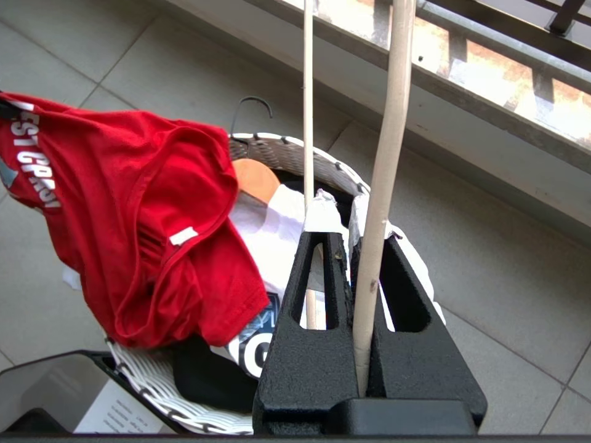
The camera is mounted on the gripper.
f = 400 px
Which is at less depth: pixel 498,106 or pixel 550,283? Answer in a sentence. It looks like pixel 498,106 is nearer.
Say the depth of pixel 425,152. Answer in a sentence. I'd estimate 0.784m.
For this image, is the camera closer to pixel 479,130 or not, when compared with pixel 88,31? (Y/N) Y.
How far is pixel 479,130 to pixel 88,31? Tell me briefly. Around 1.007m, point to point.
